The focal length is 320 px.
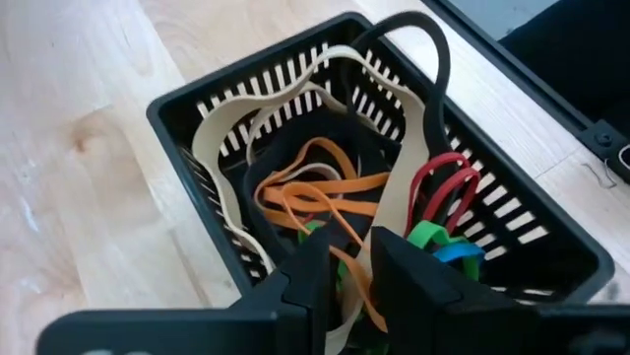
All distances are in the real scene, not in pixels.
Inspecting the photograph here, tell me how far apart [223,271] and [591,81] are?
62.3cm

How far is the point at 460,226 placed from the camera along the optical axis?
0.155 metres

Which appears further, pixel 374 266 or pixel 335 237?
pixel 335 237

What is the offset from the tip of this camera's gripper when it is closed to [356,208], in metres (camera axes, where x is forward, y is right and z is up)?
(0.032, 0.007, 0.007)

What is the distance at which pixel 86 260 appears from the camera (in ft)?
0.521

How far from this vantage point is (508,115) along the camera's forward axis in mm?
197

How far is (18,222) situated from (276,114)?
0.148 m

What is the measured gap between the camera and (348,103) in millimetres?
169

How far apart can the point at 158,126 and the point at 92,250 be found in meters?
0.084

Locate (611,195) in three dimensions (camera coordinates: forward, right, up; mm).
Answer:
(175, 163, -8)

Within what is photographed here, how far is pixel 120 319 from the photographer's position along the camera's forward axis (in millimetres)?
35

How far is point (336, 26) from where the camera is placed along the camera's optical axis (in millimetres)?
153

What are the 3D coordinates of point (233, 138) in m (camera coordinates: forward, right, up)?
(0.163, -0.043, 0.022)

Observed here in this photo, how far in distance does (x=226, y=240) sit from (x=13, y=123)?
18.4 centimetres

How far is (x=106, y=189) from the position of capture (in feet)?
0.575

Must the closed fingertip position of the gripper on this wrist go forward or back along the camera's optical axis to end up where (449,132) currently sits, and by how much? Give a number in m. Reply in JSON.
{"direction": "forward", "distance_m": 0.028}

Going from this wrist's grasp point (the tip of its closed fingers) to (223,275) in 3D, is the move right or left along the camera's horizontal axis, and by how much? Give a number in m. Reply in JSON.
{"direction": "left", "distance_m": 0.056}

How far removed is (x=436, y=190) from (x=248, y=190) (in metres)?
0.079

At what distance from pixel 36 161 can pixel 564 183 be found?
0.991 feet

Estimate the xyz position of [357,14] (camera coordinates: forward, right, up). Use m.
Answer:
(0.155, 0.020, 0.082)

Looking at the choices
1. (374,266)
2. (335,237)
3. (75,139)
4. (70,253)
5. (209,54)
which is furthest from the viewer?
(209,54)

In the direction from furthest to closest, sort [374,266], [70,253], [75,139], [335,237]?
[75,139] > [70,253] > [335,237] > [374,266]

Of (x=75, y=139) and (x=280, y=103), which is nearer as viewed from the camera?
(x=280, y=103)

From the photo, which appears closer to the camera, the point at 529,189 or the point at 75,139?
the point at 529,189

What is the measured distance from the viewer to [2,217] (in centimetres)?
16.8

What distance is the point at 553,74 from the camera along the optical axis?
51.4 centimetres

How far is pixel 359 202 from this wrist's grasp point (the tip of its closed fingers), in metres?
0.036
